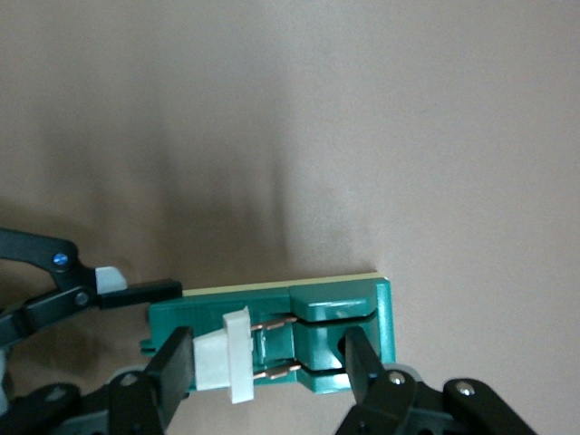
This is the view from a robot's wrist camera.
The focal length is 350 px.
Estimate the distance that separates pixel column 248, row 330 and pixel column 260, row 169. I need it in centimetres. 8.9
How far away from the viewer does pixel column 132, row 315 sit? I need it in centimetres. 19.3
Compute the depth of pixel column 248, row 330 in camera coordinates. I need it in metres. 0.150
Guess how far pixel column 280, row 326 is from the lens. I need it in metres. 0.164
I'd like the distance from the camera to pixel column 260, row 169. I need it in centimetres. 19.6
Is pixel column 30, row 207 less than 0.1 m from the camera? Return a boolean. False
